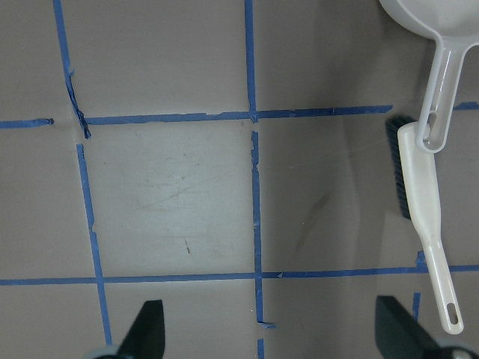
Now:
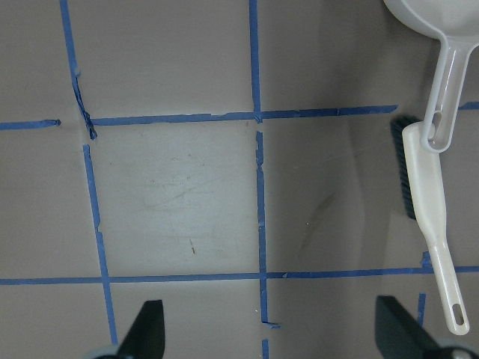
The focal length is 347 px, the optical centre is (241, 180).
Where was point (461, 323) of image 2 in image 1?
[455, 322]
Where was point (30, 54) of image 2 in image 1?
[22, 53]
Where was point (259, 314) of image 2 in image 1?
[254, 314]
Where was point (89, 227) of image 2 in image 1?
[83, 227]
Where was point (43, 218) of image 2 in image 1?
[36, 218]
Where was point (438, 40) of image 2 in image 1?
[433, 41]
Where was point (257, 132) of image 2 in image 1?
[253, 132]
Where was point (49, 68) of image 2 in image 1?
[42, 66]
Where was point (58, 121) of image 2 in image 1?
[51, 120]
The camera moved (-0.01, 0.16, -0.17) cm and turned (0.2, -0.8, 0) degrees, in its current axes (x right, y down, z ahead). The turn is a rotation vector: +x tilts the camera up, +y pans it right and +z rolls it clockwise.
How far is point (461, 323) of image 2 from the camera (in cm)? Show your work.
In image 1: (455, 322)
Lens distortion: small
Without the rotation = (455, 322) rotated by (-0.2, 0.8, 0) degrees = (462, 325)
Parallax in y = 325 - 323 = 2 px, too small to triangulate
Estimated depth ~ 43.2 cm
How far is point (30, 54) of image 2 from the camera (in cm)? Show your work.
In image 1: (22, 53)
Lens distortion: small
Without the rotation = (22, 53) rotated by (-0.2, 0.8, 0) degrees = (29, 55)
Parallax in x = 29 - 30 = -1 px, too small to triangulate
Estimated depth ~ 45.3 cm
